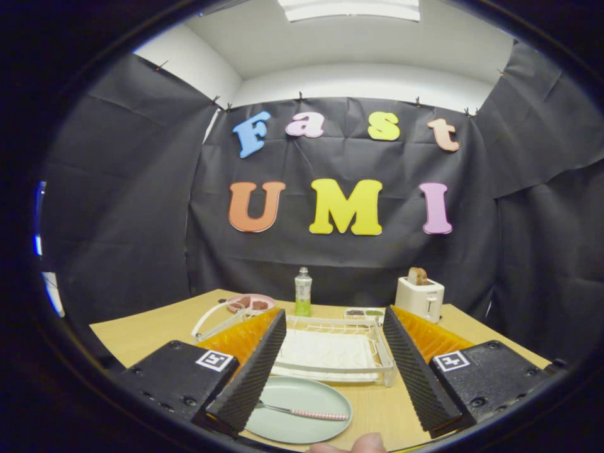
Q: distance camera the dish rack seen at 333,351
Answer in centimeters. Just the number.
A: 40.3
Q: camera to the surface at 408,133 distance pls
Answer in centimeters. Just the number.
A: 93.6
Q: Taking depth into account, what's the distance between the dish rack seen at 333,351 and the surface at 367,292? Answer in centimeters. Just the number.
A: 53.7
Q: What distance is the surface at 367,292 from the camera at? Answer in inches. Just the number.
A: 34.8
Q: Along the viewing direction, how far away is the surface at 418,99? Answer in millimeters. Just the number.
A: 934
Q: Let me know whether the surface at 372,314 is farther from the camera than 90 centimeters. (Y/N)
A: N
